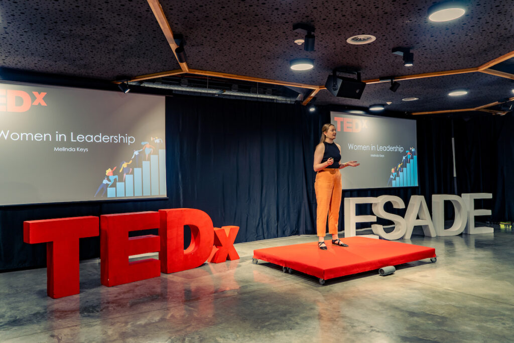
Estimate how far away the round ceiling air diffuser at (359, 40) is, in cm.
371.9
